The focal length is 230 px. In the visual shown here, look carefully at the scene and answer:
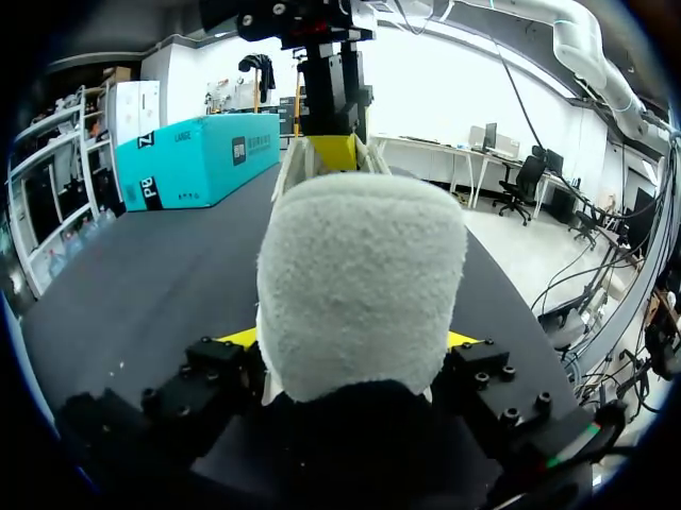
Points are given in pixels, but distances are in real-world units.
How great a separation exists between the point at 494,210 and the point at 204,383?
343.9 centimetres

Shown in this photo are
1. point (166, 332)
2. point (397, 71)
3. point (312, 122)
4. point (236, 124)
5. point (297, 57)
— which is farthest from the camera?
point (397, 71)

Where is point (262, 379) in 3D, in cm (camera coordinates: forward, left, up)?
(8.3, 3.9, -6.0)

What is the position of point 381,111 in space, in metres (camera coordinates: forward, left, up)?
(2.629, -0.449, 1.865)

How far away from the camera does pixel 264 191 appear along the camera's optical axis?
0.388 m

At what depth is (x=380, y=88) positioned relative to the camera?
2458 mm

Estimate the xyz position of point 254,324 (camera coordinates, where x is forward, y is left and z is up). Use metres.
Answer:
(0.143, 0.067, -0.055)

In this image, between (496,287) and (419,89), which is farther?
(419,89)

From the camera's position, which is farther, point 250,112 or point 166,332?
point 250,112

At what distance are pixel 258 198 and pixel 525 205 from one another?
4.178m

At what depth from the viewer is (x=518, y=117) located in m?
2.487

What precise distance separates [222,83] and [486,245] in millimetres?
4090

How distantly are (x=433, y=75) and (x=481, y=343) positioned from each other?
11.587 feet

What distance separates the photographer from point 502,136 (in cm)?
267.0

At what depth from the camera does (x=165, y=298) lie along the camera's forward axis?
0.489 feet

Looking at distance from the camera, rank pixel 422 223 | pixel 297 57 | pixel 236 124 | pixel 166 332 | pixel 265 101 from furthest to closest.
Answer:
1. pixel 265 101
2. pixel 297 57
3. pixel 236 124
4. pixel 166 332
5. pixel 422 223

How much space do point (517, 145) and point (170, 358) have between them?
442.6cm

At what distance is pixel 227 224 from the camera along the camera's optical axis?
27.2 cm

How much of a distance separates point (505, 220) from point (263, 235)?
3119 millimetres

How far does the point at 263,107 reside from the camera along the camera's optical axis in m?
2.187

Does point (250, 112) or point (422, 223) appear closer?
point (422, 223)

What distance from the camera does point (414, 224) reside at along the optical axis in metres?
0.055

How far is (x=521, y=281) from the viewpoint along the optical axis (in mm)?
1394
